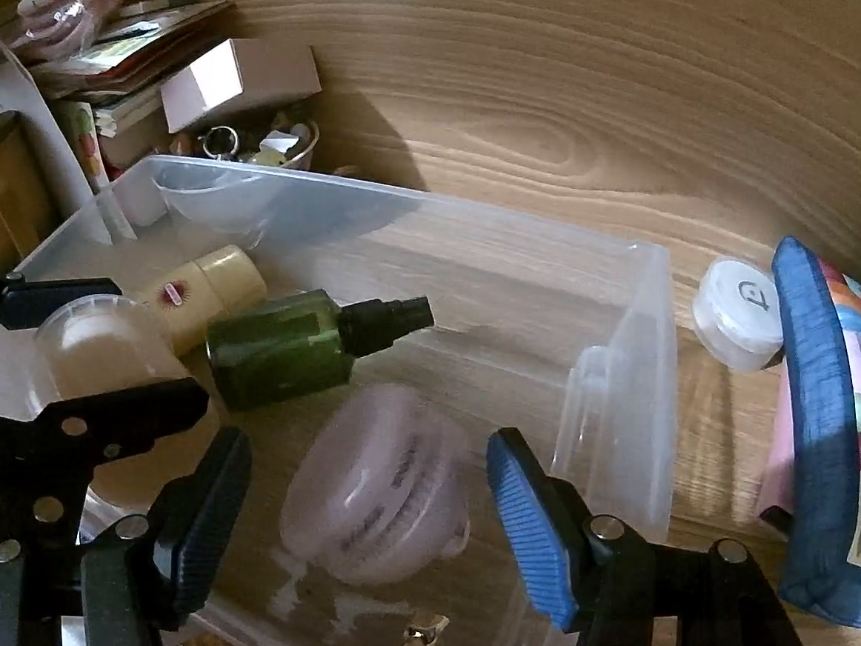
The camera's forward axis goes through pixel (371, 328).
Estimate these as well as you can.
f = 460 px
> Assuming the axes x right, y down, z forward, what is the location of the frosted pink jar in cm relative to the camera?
0.2, 4.3, 10.9
